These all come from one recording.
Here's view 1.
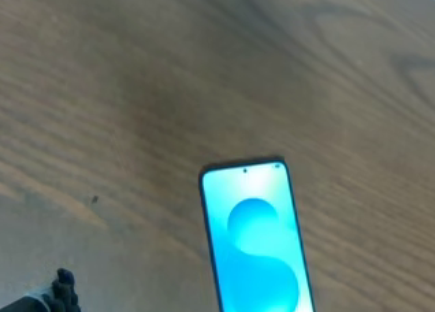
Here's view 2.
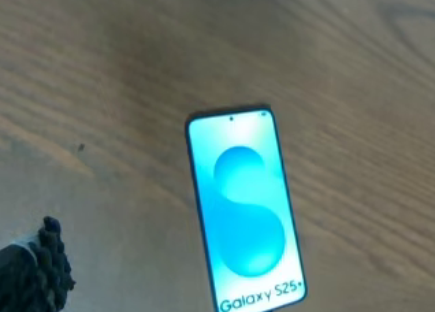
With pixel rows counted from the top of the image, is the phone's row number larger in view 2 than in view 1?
No
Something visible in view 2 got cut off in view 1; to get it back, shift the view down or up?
Down
